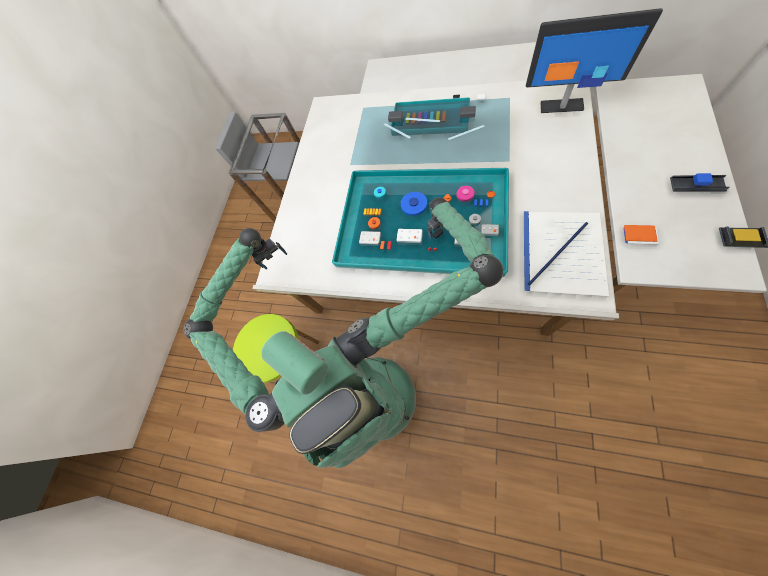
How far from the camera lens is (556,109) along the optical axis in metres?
1.847

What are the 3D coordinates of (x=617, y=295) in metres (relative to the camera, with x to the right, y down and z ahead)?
(1.628, 0.052, 2.104)

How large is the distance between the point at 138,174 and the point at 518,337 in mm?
3044

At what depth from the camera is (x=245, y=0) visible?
88.12 inches

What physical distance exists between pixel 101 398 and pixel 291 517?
157.3 cm

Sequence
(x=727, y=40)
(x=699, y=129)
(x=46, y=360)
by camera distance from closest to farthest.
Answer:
1. (x=699, y=129)
2. (x=46, y=360)
3. (x=727, y=40)

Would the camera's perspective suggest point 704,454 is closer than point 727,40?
Yes

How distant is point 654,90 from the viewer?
5.793 feet

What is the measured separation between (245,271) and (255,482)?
1.695 m

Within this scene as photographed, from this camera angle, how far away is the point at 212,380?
2449mm

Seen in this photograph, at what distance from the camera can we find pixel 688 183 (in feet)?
4.963

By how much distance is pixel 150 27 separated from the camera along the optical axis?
89.68 inches

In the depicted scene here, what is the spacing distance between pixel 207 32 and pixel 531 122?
2679 mm

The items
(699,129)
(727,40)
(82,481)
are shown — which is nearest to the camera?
(699,129)

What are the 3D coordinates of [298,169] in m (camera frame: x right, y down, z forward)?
(-0.593, -0.821, 2.092)

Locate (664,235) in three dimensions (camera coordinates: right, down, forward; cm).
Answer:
(135.6, -25.4, 145.9)

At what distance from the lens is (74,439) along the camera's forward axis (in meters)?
1.992

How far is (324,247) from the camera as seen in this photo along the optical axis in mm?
1818

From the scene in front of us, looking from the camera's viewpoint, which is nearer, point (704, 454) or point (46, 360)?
point (704, 454)

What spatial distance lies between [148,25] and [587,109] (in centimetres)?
315.4

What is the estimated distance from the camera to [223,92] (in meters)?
3.000

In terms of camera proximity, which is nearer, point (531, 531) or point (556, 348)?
point (531, 531)

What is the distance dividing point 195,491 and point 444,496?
5.771ft
